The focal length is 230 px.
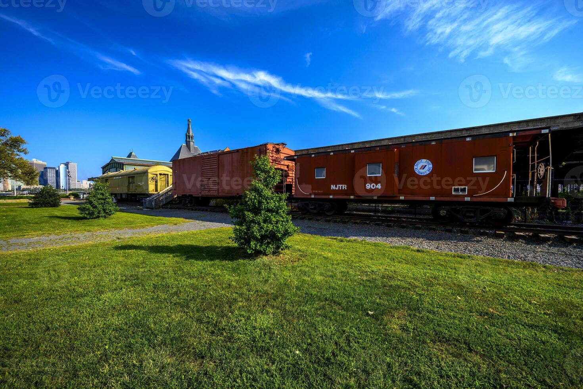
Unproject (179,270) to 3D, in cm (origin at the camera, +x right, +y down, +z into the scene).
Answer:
(-219, 148, 445)

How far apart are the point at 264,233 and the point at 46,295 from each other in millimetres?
3515

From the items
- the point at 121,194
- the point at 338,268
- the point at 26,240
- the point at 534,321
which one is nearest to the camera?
the point at 534,321

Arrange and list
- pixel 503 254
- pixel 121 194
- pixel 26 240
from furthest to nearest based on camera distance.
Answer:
pixel 121 194
pixel 26 240
pixel 503 254

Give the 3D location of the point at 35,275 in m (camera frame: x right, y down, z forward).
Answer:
(-4.68, 1.48, 4.19)

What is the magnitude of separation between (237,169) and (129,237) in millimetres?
8557

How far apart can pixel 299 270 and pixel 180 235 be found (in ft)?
17.4

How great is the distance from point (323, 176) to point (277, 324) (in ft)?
32.2

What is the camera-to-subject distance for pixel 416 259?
5316mm

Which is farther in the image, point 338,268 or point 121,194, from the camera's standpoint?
point 121,194

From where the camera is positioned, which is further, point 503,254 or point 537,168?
point 537,168

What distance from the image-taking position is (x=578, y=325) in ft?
9.13

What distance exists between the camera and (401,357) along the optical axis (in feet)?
7.34

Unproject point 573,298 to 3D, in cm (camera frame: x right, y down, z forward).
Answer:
(428, 158, 347)

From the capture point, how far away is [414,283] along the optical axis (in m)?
3.94

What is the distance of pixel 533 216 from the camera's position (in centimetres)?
1123

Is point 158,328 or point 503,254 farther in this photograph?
point 503,254

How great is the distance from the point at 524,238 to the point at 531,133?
11.3 feet

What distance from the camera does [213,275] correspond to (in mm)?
4234

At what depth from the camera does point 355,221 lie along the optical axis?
34.6 feet

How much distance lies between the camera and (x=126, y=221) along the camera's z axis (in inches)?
460

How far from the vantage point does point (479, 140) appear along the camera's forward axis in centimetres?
834

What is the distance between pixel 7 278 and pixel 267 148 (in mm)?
11312
